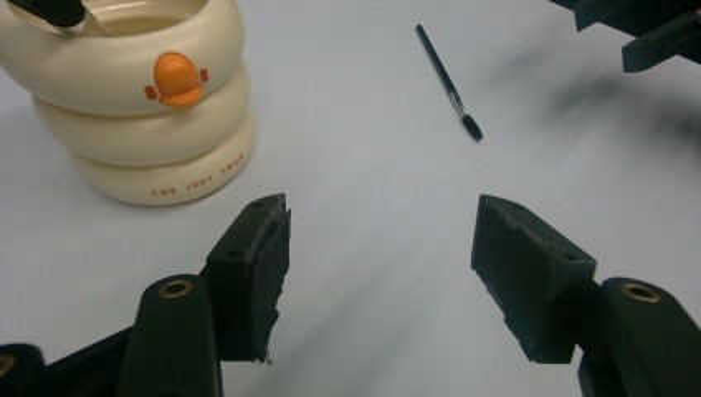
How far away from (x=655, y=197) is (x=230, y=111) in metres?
0.309

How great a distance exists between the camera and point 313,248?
0.205 metres

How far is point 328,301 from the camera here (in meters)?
0.188

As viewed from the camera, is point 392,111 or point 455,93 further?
point 455,93

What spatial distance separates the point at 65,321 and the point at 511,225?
195 millimetres

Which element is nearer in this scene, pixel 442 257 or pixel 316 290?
pixel 316 290

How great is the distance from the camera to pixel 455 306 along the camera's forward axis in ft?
0.645

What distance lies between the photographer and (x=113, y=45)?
13.3 cm

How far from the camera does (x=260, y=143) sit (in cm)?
24.7

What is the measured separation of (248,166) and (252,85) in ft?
0.278

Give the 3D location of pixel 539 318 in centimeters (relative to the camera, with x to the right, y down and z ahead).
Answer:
(3.9, 2.4, 7.3)

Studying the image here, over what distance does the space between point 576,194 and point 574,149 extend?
0.051 m

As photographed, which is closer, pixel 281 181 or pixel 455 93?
pixel 281 181

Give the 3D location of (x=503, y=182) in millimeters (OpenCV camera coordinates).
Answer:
(110, -11, 258)

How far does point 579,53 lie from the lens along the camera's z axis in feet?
1.273

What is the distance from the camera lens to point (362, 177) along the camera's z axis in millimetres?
242

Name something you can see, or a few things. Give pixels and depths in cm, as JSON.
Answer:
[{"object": "brush", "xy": [448, 80], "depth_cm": 31.8}, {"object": "holder", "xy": [141, 106], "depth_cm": 14.6}]

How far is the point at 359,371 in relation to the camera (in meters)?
0.171
